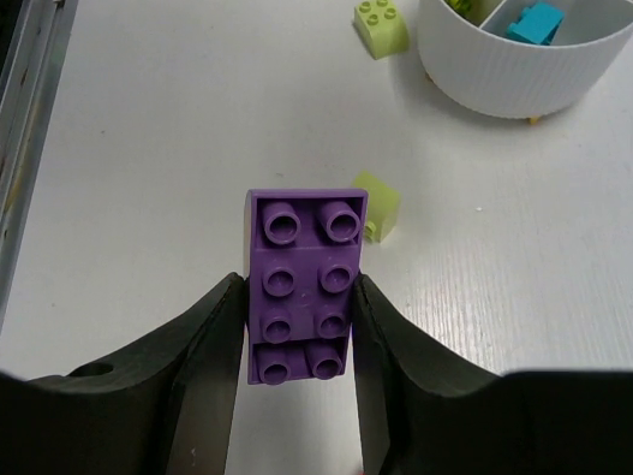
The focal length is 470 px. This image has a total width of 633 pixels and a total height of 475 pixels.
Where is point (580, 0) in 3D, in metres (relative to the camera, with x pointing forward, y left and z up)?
(0.302, -0.173, 0.155)

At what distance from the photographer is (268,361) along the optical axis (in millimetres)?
141

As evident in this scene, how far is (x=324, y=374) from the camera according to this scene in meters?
0.15

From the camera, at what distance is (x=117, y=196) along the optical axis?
374mm

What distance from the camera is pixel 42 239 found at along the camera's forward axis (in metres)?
0.36

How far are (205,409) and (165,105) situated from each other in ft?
1.18

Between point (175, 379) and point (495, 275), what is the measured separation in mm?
290

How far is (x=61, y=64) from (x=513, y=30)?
39.9cm

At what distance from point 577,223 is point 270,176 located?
22.9 centimetres

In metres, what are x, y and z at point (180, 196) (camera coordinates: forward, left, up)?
(0.369, 0.106, 0.032)

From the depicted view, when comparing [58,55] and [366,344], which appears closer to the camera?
[366,344]

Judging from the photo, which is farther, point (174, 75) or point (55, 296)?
point (174, 75)

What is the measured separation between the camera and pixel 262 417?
0.30m

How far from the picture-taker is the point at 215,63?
41.6 centimetres

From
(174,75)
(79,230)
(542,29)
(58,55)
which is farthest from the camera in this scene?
(58,55)

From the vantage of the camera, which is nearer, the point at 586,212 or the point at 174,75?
the point at 586,212

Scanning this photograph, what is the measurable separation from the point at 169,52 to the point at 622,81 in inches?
15.23

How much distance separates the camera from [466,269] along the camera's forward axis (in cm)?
32.8

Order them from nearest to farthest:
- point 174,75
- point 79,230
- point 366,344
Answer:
point 366,344 < point 79,230 < point 174,75

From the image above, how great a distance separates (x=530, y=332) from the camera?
1.015 feet

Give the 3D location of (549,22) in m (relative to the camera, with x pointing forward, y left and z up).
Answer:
(0.288, -0.145, 0.134)

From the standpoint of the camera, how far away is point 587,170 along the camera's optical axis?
1.142 ft

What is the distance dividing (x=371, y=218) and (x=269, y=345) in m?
0.18
